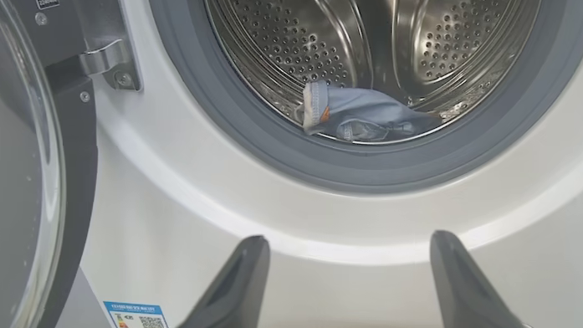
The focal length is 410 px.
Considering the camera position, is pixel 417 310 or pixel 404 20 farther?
pixel 404 20

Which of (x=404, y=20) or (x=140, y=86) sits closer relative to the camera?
(x=140, y=86)

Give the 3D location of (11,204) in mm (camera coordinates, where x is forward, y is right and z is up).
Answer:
(228, -140, -21)

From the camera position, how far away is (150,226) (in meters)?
0.42

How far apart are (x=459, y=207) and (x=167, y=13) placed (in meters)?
0.30

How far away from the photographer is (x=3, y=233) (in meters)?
0.23

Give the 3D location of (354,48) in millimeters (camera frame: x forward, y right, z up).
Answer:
(635, 98, 180)

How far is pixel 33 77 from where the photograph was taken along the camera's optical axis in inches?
7.02

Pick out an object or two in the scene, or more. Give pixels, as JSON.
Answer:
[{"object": "door", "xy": [69, 214]}]

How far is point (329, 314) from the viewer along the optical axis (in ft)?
1.53

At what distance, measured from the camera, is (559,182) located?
1.128 ft

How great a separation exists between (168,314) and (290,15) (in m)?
0.44

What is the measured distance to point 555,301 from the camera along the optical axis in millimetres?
416

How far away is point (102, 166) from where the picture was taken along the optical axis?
0.38 metres

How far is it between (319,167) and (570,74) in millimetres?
229

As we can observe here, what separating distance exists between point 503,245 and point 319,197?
0.19m

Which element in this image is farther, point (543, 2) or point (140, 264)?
point (140, 264)

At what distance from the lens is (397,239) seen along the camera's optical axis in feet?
1.35
